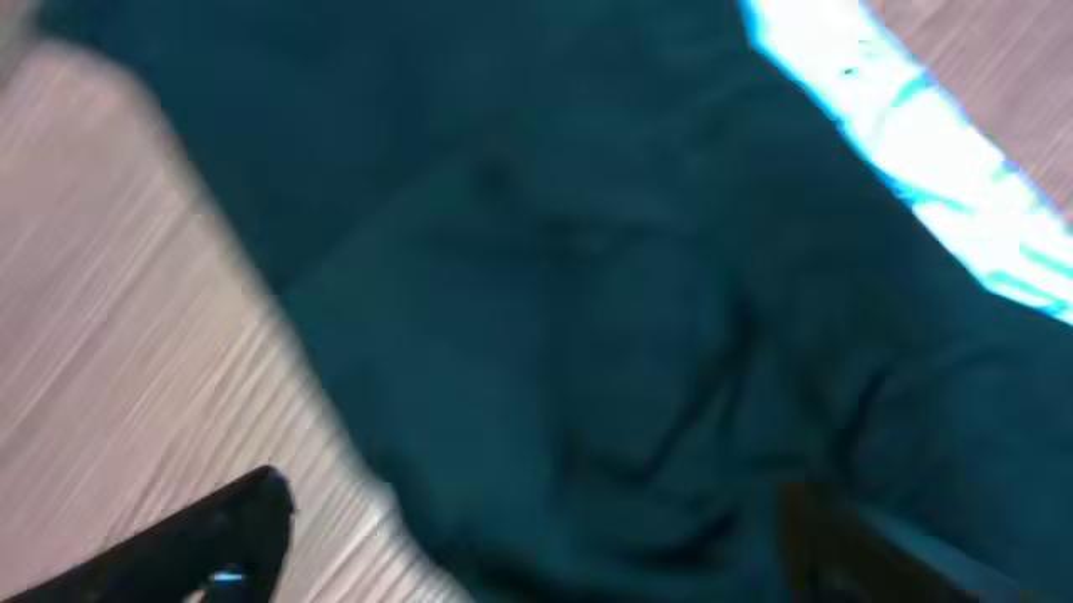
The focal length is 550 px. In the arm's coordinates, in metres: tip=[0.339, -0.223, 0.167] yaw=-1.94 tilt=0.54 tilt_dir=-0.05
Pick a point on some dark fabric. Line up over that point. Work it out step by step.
Dark fabric: pixel (631, 310)
Where the gripper would land: (596, 400)
Offset right in the picture ≈ 0.016 m
Offset up in the picture ≈ 0.043 m
Picture right, in the arm's axes = (cos(yaw), sin(yaw)) = (cos(-1.94), sin(-1.94)) = (-0.361, -0.933)
Picture up, in the arm's axes = (-sin(yaw), cos(yaw)) = (0.933, -0.361)
Move = offset right × picture right + offset up × picture up = 0.016 × (-0.361, -0.933) + 0.043 × (0.933, -0.361) = (0.034, -0.030) m
Target = tip + move = (0.339, -0.223) + (0.034, -0.030) = (0.373, -0.253) m
Distance to move = √(0.034² + (-0.030)²) = 0.045 m
Lined up before moving (within 0.02 m)? 0.045 ≥ 0.02, so no
